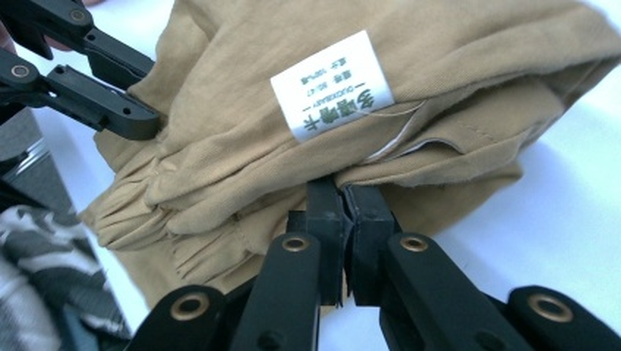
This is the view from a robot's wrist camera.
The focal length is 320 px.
> Is the surface at [394, 240] more in the foreground than the surface at [150, 228]?
yes
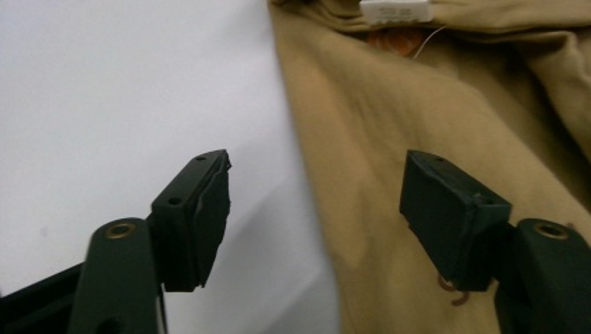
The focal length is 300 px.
> Is the surface at [215, 49] more in the foreground than the cloth at [418, 105]?
no
